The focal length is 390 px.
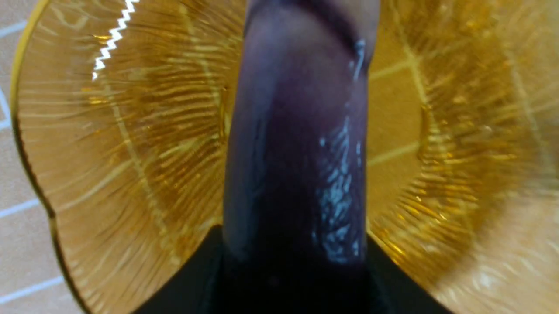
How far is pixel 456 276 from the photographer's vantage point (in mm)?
194

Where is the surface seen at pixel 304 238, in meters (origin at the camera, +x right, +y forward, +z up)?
(0.005, 0.081, -0.016)

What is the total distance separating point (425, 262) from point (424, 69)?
0.097 meters

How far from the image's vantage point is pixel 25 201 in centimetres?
18.8

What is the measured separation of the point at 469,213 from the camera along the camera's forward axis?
0.201 m

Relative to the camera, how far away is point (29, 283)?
7.48 inches

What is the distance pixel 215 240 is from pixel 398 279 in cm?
4.7

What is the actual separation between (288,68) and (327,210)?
0.030 m

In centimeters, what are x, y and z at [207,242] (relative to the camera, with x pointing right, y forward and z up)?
(-2.0, 10.6, -2.2)

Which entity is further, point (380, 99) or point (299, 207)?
point (380, 99)

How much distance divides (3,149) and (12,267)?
0.057 metres

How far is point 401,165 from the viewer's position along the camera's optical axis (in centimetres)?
19.8

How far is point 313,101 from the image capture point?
0.080 meters

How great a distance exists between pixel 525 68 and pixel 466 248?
9.3 cm

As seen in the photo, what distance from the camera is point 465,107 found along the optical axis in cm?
19.9

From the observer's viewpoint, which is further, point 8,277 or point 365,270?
point 8,277

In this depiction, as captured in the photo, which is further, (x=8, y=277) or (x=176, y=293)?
(x=8, y=277)

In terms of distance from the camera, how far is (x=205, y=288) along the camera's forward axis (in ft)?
0.274

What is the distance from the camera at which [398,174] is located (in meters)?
0.198

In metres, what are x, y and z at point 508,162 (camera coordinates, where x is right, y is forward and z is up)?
(0.114, 0.199, 0.000)

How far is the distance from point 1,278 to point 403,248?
0.643 ft
